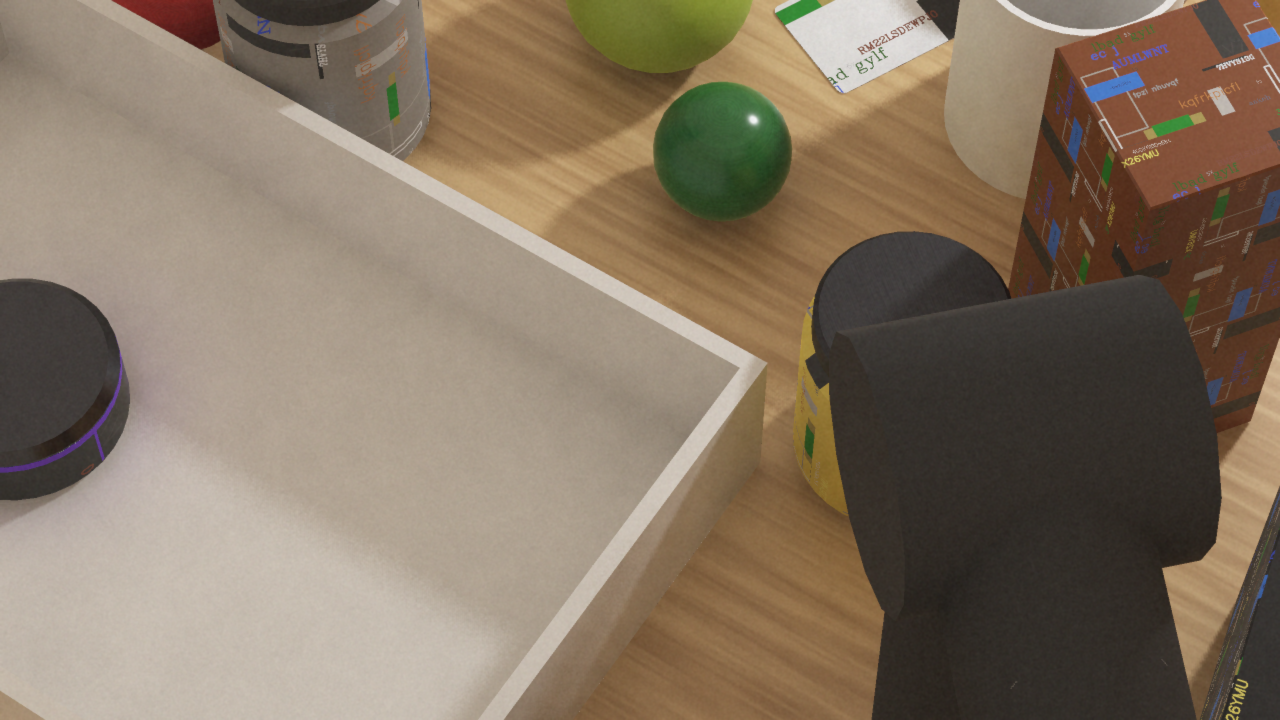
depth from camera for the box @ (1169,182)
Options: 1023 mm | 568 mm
1023 mm
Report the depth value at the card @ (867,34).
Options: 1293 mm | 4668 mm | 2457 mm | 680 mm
1293 mm
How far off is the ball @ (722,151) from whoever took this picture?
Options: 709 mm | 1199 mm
1199 mm
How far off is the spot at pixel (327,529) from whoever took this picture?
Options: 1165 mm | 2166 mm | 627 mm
1165 mm
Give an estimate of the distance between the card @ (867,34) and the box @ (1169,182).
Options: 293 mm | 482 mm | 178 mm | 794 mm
293 mm
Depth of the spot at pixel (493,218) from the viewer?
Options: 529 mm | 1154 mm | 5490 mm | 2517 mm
1154 mm
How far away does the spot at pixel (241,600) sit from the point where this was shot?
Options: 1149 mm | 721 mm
1149 mm
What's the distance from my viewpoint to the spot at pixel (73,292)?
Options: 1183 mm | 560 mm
1183 mm
